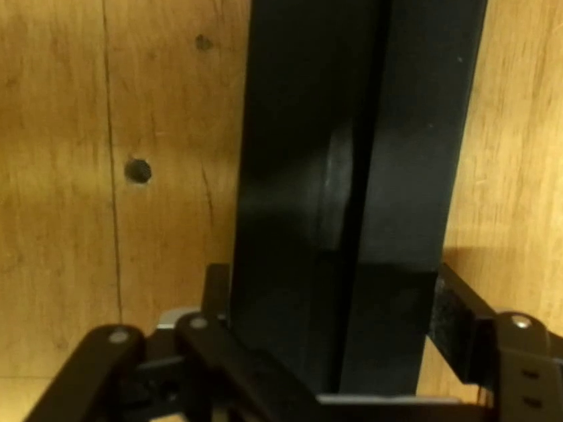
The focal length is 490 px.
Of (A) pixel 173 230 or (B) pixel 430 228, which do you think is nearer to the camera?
(B) pixel 430 228

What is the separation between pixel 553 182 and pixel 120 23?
0.513ft

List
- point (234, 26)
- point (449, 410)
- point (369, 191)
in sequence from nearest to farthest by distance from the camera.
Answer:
point (449, 410), point (369, 191), point (234, 26)

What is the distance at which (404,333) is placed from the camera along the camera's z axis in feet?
0.503

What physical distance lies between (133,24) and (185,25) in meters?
0.017

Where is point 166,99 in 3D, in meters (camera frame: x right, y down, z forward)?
(-0.039, -0.038, 0.165)

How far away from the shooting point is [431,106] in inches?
5.29

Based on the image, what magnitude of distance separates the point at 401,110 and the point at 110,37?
3.83 inches

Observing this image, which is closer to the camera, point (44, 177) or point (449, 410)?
point (449, 410)

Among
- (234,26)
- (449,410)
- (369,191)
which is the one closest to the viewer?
(449,410)

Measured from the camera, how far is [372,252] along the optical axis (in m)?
0.144

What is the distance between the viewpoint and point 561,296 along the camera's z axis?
0.187 metres

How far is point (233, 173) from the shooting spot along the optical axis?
0.563 ft

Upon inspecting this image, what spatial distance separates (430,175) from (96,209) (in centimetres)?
11.2

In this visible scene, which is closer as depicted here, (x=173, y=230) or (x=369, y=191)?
(x=369, y=191)

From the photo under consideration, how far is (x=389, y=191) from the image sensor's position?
0.458ft

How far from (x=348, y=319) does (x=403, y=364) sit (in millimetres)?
24

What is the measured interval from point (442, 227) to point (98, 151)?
0.115 meters

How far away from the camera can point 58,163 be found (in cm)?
16.7

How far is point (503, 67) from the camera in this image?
0.558ft

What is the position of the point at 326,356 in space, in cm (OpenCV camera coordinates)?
(1.4, 4.6, 15.7)

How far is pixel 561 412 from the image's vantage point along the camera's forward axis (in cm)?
8.9

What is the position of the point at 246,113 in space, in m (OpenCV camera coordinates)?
(-0.009, -0.026, 0.130)
